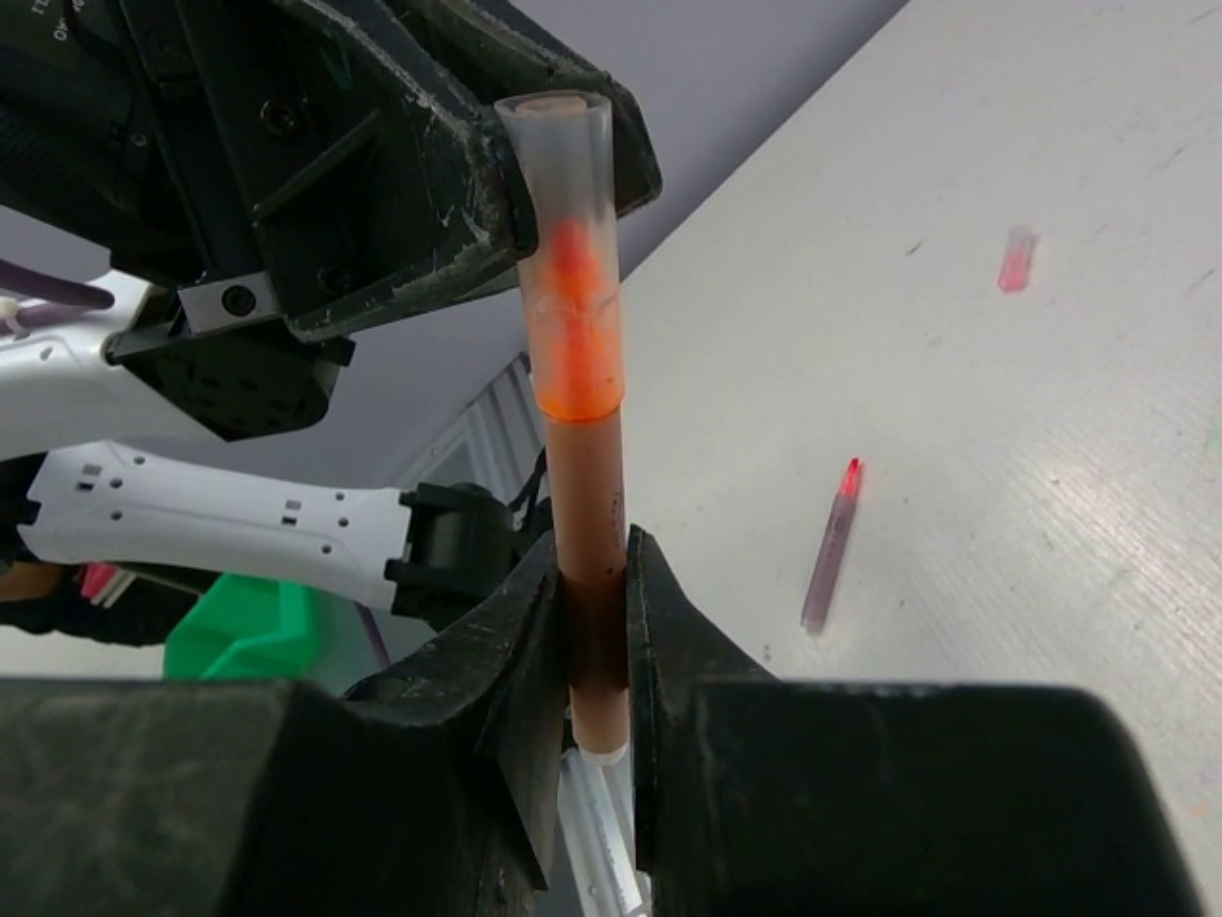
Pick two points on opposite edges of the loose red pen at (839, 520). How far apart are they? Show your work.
Physical size ≈ 10.7 cm
Opposite edges: (809, 633), (856, 459)
Size in the image = √((856 − 809)² + (633 − 459)²) = 180 px
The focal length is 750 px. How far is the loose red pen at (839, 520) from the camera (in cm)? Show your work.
Depth = focal length × physical size ÷ size in the image = 750 × 10.7 ÷ 180 = 44.6 cm
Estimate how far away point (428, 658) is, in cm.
8.5
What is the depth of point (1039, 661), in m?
0.34
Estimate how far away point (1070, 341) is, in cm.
40.1
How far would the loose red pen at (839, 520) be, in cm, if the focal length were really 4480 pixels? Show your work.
Depth = focal length × physical size ÷ size in the image = 4480 × 10.7 ÷ 180 = 266.3 cm
